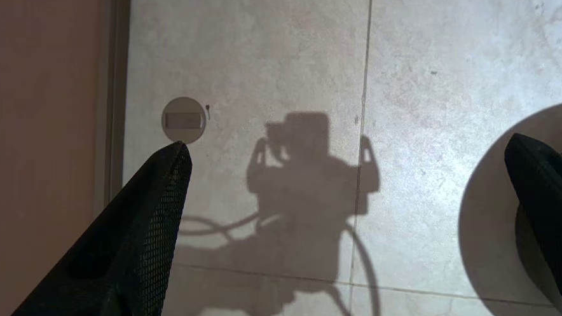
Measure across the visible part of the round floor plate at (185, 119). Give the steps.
Actual size: about 6.1 cm
Opposite edges: (161, 114), (207, 124)
Size in pixels = sqrt((207 - 161)^2 + (124 - 114)^2) = 47 px
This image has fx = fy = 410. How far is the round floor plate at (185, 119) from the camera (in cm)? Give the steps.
Distance = focal length * actual size / size in pixels = 410 * 6.1 / 47 = 53.2 cm
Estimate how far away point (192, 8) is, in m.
0.509
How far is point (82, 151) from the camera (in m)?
0.456
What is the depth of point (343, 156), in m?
0.486
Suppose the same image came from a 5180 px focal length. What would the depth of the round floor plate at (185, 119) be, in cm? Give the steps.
Distance = focal length * actual size / size in pixels = 5180 * 6.1 / 47 = 672.3 cm
